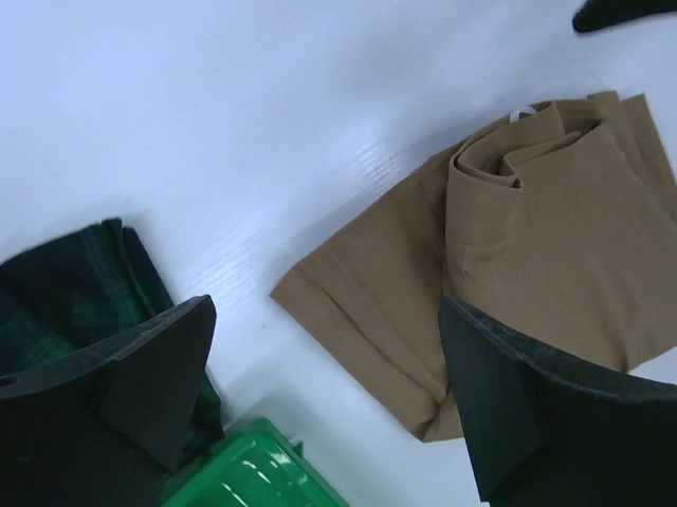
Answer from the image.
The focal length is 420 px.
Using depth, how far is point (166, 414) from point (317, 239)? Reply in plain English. A straight line from point (166, 414) to point (317, 239) would be 23.9 cm long.
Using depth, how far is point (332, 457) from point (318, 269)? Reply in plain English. A straight line from point (332, 457) to point (318, 269) would be 16.5 cm long.
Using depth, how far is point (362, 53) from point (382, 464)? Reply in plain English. A straight line from point (362, 53) to point (382, 464) would be 34.6 cm long.
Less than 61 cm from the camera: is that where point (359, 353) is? Yes.
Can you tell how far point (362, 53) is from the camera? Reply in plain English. The camera sees point (362, 53) at a depth of 33.5 cm.
